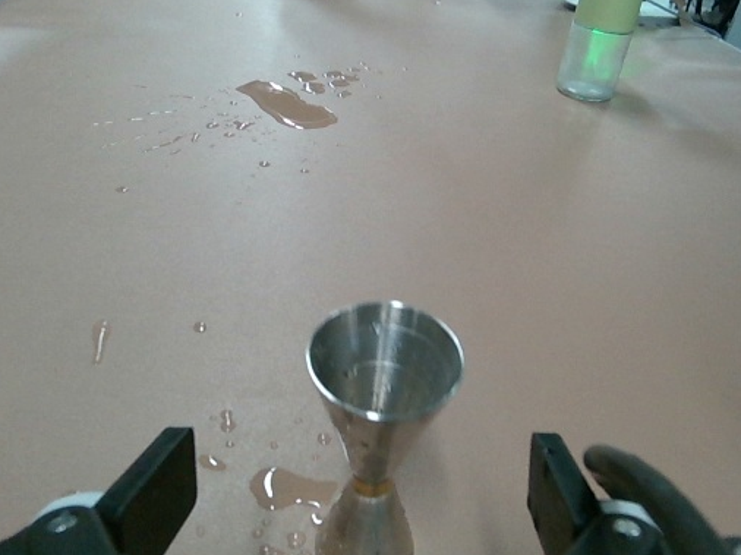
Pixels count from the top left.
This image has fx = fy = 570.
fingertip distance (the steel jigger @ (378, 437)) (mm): 8
